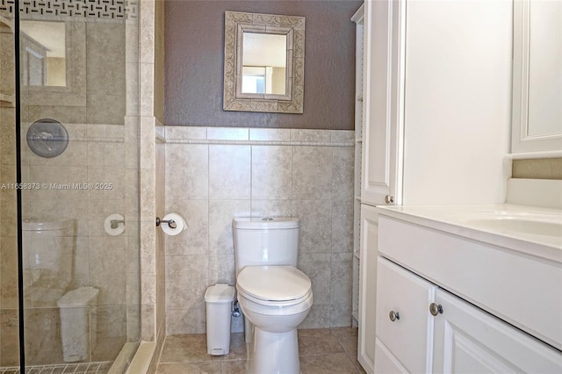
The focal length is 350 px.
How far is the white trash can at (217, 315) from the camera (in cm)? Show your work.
Endpoints: (219, 283), (219, 355)
True span ≈ 40.1 cm
Apparent span = 355 - 283 = 72 px
Depth = focal length * true span / apparent span = 350 * 40.1 / 72 = 194.9 cm
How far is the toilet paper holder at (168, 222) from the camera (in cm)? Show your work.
Endpoints: (155, 221), (176, 224)
True span ≈ 11.8 cm
Apparent span = sqrt((176 - 155)^2 + (224 - 221)^2) = 21 px
Depth = focal length * true span / apparent span = 350 * 11.8 / 21 = 196.7 cm
